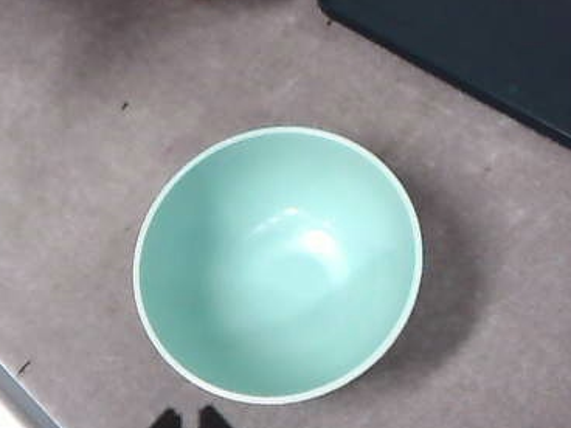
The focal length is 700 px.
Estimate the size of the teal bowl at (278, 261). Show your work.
Actual size ≈ 12.7 cm
Edges: (134, 265), (421, 265)
Size in the image = 421 − 134 = 287 px
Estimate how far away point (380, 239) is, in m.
0.322
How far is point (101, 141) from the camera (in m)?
0.403
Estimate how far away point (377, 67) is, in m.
0.364
